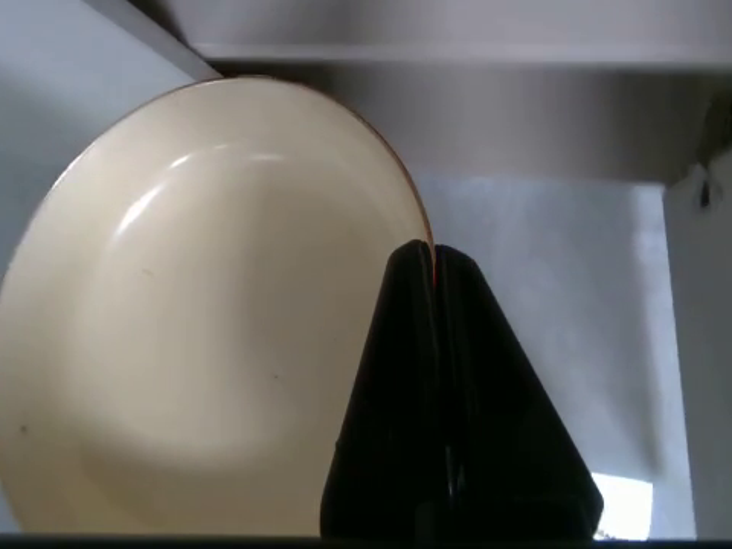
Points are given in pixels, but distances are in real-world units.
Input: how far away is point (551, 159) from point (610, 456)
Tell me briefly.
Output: Best guess: 15.8 inches.
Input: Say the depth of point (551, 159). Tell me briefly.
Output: 22.1 inches, roughly.
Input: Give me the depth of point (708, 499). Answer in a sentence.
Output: It's 18.5 inches away.
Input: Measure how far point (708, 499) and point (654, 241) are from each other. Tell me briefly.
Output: Around 12.5 inches.
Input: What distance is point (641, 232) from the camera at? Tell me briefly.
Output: Looks like 25.4 inches.
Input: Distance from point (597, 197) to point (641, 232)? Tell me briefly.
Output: Around 2.9 inches.
